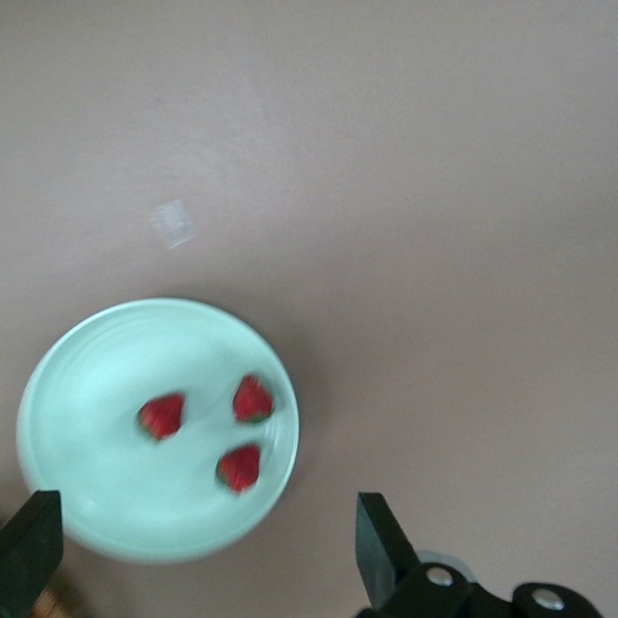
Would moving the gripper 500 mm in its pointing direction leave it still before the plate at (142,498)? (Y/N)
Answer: N.
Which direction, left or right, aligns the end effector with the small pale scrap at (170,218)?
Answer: Left.
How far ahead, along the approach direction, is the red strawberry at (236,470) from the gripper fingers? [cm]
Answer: 19.6 cm.
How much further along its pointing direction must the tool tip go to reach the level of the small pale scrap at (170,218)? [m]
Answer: 0.203 m.
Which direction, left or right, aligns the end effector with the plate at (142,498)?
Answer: Left.
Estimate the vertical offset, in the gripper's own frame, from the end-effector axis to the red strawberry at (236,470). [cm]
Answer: Down: 7.0 cm.
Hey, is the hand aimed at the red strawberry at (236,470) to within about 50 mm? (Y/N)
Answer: N.
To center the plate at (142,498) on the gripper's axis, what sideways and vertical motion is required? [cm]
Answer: Left: 6.7 cm and down: 9.9 cm.
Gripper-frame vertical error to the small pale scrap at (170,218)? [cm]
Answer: Up: 11.4 cm.
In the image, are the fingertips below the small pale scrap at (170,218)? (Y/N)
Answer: Y.
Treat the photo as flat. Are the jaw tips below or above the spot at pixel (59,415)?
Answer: Below.
